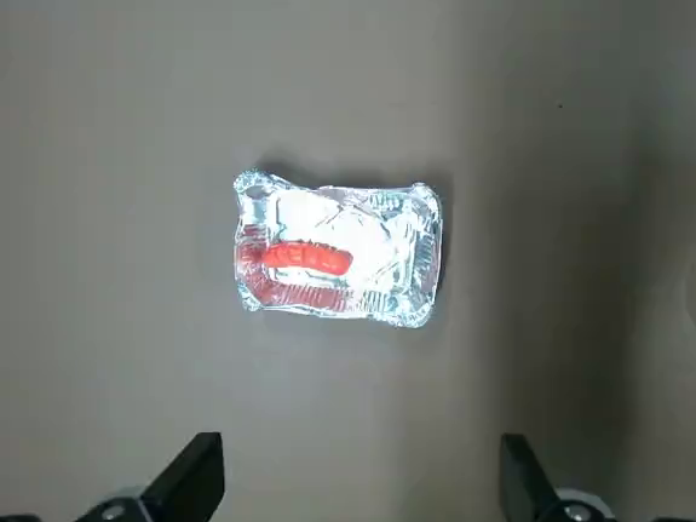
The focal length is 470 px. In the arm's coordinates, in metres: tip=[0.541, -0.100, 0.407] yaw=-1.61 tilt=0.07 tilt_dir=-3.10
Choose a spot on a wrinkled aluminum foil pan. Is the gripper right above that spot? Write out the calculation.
Wrinkled aluminum foil pan: at (406, 264)
Going straight down, the gripper lands at: (385, 265)
Gap right in the image ≈ 0.023 m
Gap up in the image ≈ 0.001 m
Image right, in the arm's axes = (cos(yaw), sin(yaw)) = (cos(-1.61), sin(-1.61)) = (-0.039, -0.999)
Image up, in the arm's axes = (-sin(yaw), cos(yaw)) = (0.999, -0.039)
Move = gap right · image right + gap up · image up = 0.023 · (-0.039, -0.999) + 0.001 · (0.999, -0.039) = (0.000, -0.023) m
New position = tip + move = (0.541, -0.100) + (0.000, -0.023) = (0.541, -0.123) m
Distance to move = √(0.000² + (-0.023)²) = 0.023 m
Lined up (within 0.02 m)? 0.023 ≥ 0.02, so no
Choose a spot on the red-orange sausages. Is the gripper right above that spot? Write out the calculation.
Red-orange sausages: at (308, 258)
Going straight down, the gripper lands at: (385, 265)
Gap right in the image ≈ -0.090 m
Gap up in the image ≈ 0.007 m
Image right, in the arm's axes = (cos(yaw), sin(yaw)) = (cos(-1.61), sin(-1.61)) = (-0.039, -0.999)
Image up, in the arm's axes = (-sin(yaw), cos(yaw)) = (0.999, -0.039)
Move = gap right · image right + gap up · image up = -0.090 · (-0.039, -0.999) + 0.007 · (0.999, -0.039) = (0.011, 0.090) m
New position = tip + move = (0.541, -0.100) + (0.011, 0.090) = (0.552, -0.010) m
Distance to move = √(0.011² + 0.090²) = 0.091 m
Lined up (within 0.02 m)? 0.091 ≥ 0.02, so no
